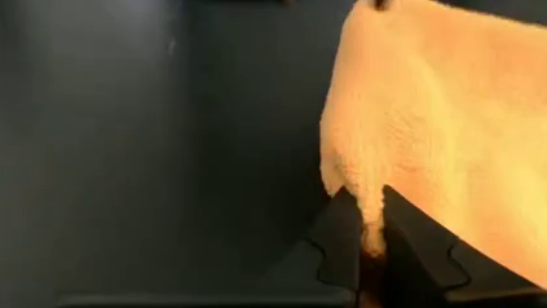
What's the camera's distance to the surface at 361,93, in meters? Looks like 0.131 m.
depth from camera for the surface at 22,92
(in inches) About 7.7 in from the camera.
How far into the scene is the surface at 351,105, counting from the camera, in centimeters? Around 12.6 cm.
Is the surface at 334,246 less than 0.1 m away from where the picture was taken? yep
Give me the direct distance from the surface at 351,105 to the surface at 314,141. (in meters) It's about 0.043 m.
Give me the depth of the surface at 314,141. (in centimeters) Close to 16.7 cm.
